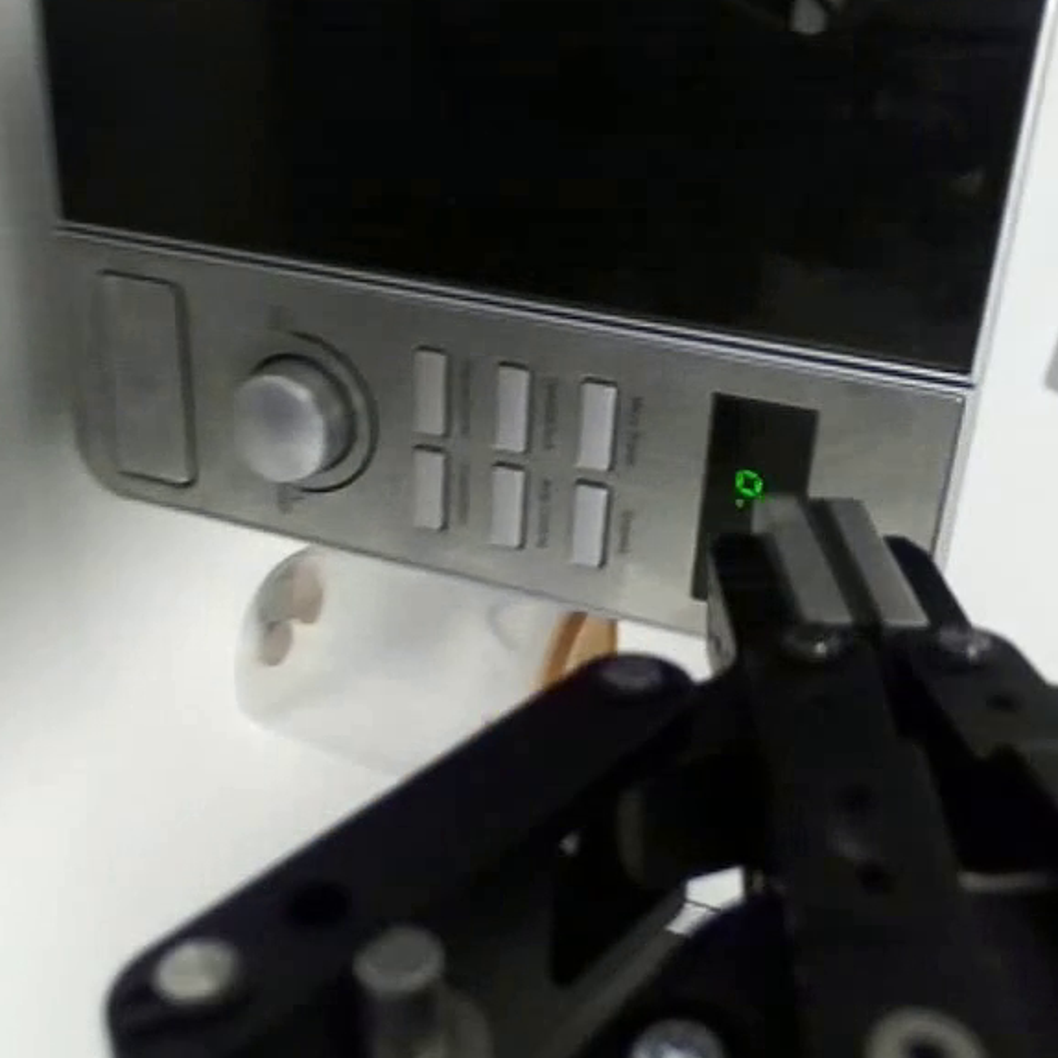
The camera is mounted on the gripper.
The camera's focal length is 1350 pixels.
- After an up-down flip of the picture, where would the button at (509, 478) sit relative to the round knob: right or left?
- Right.
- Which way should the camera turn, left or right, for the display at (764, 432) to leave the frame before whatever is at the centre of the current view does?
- Left.
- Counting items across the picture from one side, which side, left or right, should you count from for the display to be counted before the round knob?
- Right.
